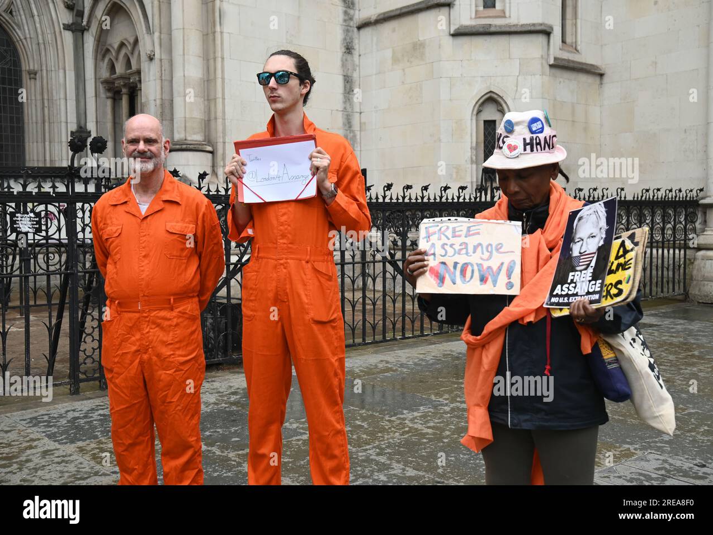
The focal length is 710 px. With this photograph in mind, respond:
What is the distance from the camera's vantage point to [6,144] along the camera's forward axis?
59.5ft

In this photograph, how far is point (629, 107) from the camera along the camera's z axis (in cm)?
1562

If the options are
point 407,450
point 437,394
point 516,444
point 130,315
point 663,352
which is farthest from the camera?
point 663,352

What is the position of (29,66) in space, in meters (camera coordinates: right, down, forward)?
(-8.26, -5.06, 17.93)

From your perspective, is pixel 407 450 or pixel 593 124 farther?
pixel 593 124

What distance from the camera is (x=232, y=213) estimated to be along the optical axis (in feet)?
11.9

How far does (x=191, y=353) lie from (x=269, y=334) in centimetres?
40

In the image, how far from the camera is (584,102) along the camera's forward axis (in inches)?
621

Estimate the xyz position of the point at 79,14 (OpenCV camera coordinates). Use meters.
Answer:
(-6.89, -6.28, 17.64)

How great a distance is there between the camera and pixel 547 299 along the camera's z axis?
8.41 feet

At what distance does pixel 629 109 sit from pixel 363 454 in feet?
42.8

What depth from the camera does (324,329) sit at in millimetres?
3489

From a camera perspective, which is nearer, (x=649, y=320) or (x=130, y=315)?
(x=130, y=315)

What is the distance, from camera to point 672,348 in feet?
29.4

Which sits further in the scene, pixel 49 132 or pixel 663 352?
pixel 49 132

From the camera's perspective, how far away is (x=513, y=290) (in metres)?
2.66

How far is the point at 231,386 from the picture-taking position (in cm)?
714

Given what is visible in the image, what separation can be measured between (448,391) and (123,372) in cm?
411

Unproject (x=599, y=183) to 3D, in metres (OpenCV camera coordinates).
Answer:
(5.54, -1.92, 16.14)

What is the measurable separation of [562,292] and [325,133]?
1.67 meters

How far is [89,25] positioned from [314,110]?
6370 millimetres

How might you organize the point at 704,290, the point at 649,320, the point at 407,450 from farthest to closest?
1. the point at 704,290
2. the point at 649,320
3. the point at 407,450
